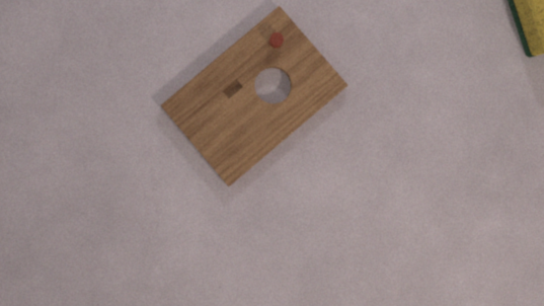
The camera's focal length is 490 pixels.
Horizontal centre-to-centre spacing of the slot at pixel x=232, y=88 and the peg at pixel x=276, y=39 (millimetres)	47
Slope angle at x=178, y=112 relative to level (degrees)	0
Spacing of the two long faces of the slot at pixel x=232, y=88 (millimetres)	7
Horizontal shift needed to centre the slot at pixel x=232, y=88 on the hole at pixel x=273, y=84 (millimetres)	29
